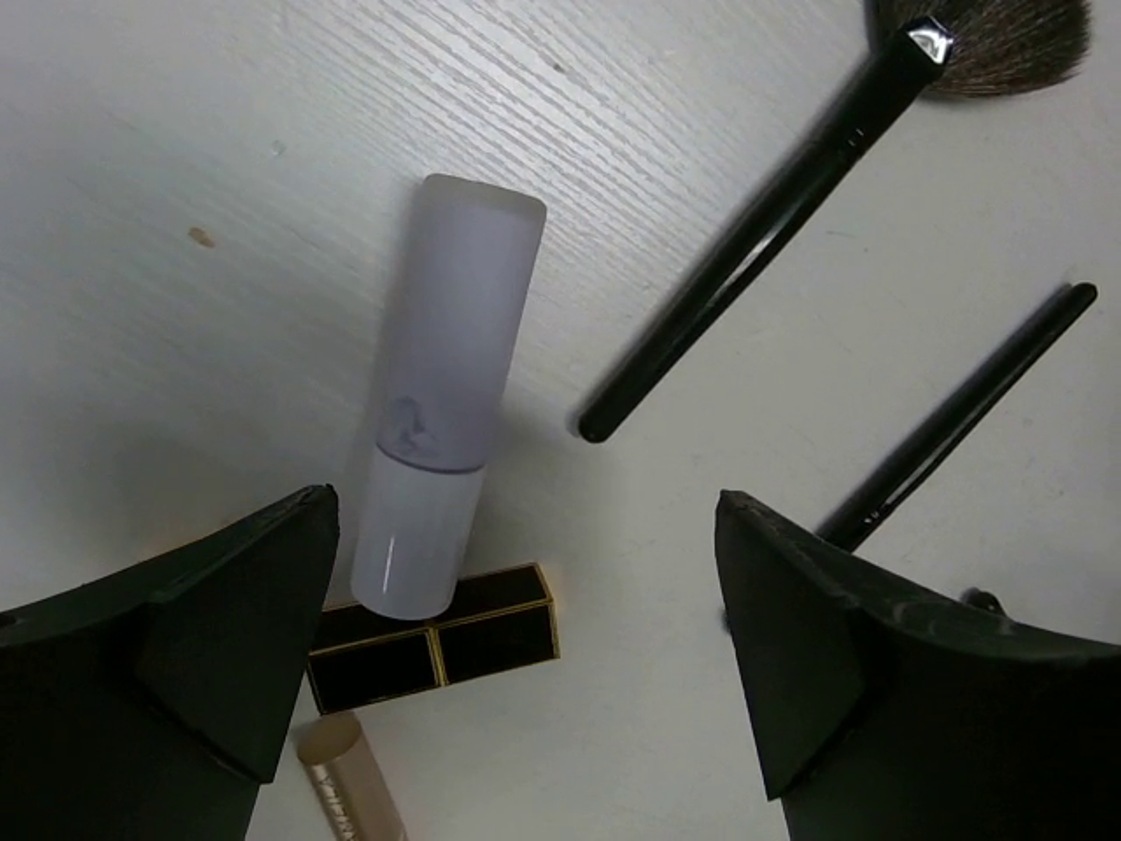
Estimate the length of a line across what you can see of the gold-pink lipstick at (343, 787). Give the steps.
Physical size ≈ 2.0 cm
Edge pixels: (319, 798), (380, 771)
Apparent size = sqrt((380 - 319)^2 + (798 - 771)^2) = 67 px
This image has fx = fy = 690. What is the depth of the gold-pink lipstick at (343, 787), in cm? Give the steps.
Depth = focal length * physical size / apparent size = 690 * 2.0 / 67 = 20.6 cm
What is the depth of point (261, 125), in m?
0.168
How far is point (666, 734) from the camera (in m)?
0.264
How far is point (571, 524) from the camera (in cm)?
22.4
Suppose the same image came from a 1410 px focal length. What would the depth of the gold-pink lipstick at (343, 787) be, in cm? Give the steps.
Depth = focal length * physical size / apparent size = 1410 * 2.0 / 67 = 42.1 cm
